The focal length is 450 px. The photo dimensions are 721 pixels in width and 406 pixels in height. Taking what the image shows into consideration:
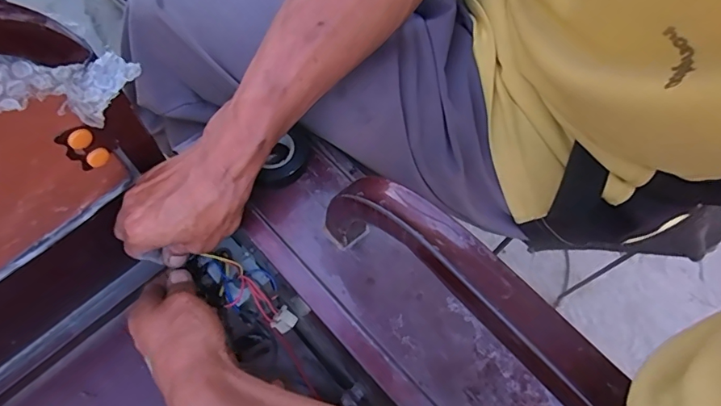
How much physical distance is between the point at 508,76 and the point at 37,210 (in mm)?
381

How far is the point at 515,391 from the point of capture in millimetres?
335

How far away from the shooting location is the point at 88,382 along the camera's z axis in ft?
1.589

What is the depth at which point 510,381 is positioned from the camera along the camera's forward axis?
1.107ft

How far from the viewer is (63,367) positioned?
0.486 meters

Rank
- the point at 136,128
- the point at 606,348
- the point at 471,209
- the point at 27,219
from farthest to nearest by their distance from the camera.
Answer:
1. the point at 606,348
2. the point at 471,209
3. the point at 136,128
4. the point at 27,219

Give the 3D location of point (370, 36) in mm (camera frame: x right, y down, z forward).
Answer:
(7, -123, 330)

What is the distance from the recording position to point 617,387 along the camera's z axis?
225mm

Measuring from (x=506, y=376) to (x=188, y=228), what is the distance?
0.841 feet

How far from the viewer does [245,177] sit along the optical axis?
331mm

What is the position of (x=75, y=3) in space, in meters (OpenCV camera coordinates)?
(-0.766, -0.535, 1.150)

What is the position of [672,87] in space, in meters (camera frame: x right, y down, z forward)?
(0.134, -0.050, 0.203)

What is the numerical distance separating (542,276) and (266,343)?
654 mm

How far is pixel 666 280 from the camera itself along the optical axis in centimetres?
95.8

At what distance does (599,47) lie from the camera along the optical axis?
248 mm

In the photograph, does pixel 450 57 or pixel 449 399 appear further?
pixel 450 57

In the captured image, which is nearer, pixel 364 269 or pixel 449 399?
pixel 449 399

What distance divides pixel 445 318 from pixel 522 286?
0.394 feet

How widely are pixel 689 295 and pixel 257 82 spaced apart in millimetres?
997

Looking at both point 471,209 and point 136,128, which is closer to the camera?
point 136,128

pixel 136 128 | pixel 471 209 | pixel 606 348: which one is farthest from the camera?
pixel 606 348

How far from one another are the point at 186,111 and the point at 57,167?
0.532 ft

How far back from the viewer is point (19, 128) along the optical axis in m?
0.265
